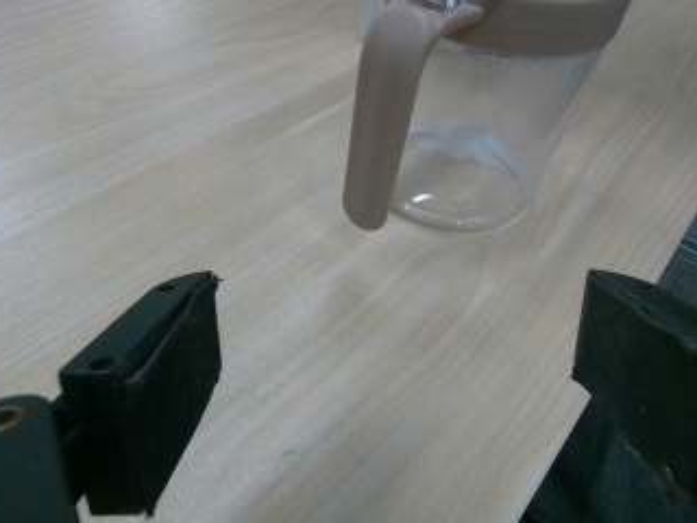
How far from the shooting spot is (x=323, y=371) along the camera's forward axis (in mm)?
151

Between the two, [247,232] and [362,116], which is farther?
[247,232]

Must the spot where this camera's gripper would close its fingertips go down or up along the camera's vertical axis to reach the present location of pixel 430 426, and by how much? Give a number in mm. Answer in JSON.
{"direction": "down", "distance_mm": 42}

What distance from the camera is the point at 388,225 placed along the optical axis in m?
0.195

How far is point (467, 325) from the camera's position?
0.166 m

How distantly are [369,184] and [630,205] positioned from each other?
142mm

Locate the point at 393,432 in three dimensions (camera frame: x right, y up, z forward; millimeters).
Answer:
(13, -51, 140)

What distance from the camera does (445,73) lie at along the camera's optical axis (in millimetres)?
146

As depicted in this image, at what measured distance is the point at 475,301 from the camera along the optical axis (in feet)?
0.569

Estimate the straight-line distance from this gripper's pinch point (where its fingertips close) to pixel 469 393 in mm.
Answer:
57

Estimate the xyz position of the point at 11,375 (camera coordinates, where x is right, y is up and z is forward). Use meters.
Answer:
(-0.100, -0.034, 0.143)

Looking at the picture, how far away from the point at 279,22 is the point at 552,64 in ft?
0.719

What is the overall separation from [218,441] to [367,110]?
0.102 m

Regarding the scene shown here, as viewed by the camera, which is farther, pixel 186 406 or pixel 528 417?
pixel 528 417

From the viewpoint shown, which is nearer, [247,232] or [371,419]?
[371,419]

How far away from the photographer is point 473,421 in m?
0.144

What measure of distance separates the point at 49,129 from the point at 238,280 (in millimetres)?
127

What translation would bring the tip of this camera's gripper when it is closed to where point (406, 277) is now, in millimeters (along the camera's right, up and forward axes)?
(9, 1, 65)

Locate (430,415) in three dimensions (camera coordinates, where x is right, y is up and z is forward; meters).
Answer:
(0.025, -0.047, 0.144)

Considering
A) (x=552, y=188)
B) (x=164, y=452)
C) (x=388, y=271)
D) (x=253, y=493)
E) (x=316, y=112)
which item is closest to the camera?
(x=164, y=452)

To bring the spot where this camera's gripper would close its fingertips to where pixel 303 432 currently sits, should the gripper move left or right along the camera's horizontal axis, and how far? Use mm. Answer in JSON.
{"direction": "left", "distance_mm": 26}

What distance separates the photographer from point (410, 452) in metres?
0.137

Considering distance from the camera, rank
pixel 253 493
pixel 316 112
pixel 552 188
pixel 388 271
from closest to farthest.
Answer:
pixel 253 493, pixel 388 271, pixel 552 188, pixel 316 112

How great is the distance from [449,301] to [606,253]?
2.99 inches

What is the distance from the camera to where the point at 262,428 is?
138 millimetres

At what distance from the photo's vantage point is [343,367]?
0.153 m
